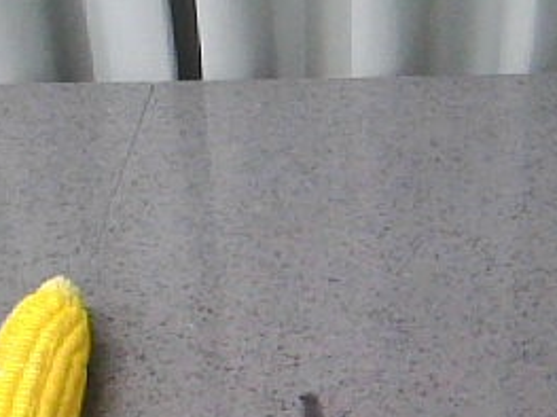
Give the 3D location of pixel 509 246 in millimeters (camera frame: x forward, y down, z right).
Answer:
(581, 21, 129)

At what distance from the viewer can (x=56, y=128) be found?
0.734m

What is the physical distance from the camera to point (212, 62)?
80.1 centimetres

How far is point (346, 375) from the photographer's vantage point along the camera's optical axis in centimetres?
49.2

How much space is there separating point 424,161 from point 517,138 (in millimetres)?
71

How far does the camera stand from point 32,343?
449 mm

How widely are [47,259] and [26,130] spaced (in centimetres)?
17.2

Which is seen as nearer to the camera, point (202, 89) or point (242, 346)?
point (242, 346)

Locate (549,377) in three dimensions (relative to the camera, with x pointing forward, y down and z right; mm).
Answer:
(485, 79, 127)

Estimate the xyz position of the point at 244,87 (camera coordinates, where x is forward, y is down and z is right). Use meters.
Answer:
(0.782, -0.090, -0.025)

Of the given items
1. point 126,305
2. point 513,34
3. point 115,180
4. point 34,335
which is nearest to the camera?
point 34,335

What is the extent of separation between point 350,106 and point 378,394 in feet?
1.016

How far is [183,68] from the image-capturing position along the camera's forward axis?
0.812m

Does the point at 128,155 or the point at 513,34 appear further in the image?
the point at 513,34

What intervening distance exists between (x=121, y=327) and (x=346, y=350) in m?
0.116

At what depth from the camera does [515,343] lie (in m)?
0.507

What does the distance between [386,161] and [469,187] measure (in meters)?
0.059

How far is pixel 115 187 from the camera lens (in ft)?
2.162

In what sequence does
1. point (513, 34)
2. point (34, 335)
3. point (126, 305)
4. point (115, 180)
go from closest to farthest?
point (34, 335) → point (126, 305) → point (115, 180) → point (513, 34)

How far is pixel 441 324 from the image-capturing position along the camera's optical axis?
52.3 cm

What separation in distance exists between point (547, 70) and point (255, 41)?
226 mm

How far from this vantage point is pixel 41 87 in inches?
31.33
